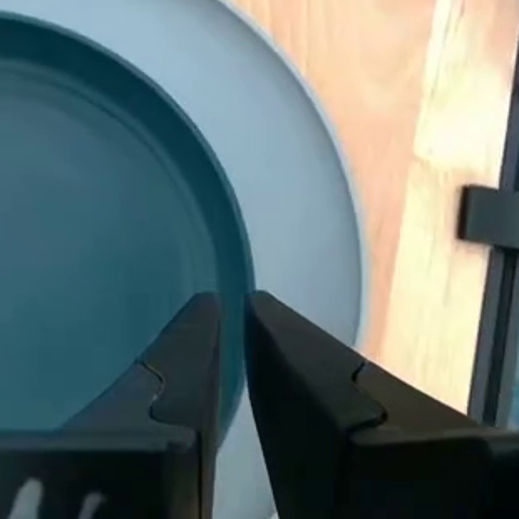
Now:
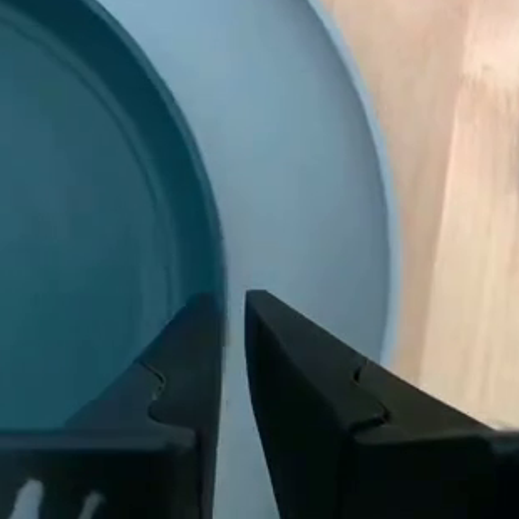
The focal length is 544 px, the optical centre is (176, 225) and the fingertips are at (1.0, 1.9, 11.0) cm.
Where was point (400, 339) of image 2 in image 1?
[366, 343]
